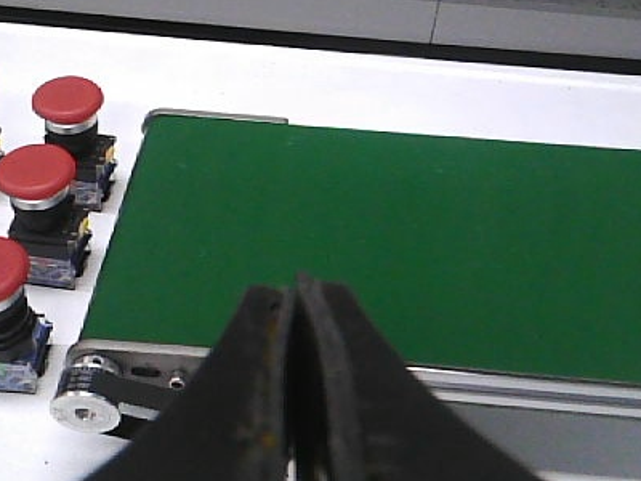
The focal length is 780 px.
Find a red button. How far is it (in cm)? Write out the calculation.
Position in the image: (69, 98)
Edges: (32, 100), (103, 100)
Size in the image = 103 - 32 = 71 px
Real size ≈ 3.8 cm
Depth = focal length * real size / size in the image = 780 * 3.8 / 71 = 41.7 cm
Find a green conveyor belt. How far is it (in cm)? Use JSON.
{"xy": [529, 258], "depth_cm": 36.6}
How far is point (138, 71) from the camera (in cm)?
57.7
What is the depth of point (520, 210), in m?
0.390
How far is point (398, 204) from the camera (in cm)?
38.9
